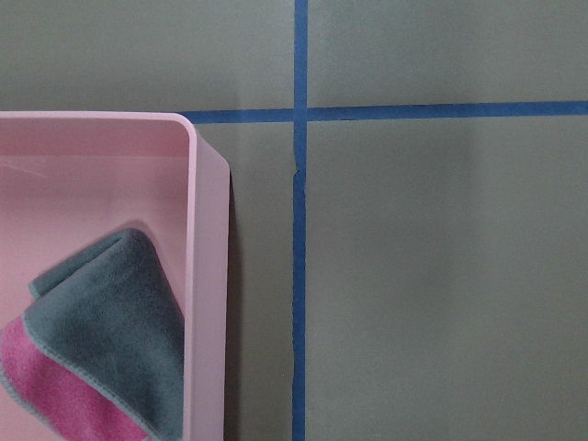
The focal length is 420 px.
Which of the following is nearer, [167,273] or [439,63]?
[439,63]

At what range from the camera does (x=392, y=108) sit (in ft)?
1.06

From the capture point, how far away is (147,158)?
343 millimetres

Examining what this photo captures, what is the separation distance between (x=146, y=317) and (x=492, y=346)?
26.0cm

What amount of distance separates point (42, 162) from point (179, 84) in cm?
13.2

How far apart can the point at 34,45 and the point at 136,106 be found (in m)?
0.10

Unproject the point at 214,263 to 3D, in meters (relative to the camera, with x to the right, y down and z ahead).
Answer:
(-0.055, 0.030, 0.290)

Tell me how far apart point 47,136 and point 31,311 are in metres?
0.12

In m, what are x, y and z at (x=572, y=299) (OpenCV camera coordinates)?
(0.204, 0.059, 0.311)

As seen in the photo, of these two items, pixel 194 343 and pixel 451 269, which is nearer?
pixel 194 343

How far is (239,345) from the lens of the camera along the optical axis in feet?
1.11

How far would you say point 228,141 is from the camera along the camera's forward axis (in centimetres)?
33.7

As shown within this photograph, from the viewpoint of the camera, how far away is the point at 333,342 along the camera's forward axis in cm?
33.0

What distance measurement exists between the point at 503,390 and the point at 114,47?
40.6 centimetres

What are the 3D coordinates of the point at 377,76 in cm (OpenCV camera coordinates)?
(6.2, -10.8, 32.4)

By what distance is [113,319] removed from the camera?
31.1cm

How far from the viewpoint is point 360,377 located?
1.076 feet

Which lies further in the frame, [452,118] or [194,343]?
[452,118]

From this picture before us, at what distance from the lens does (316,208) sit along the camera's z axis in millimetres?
330

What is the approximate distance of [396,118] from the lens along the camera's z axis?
32.3cm

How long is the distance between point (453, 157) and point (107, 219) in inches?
10.92
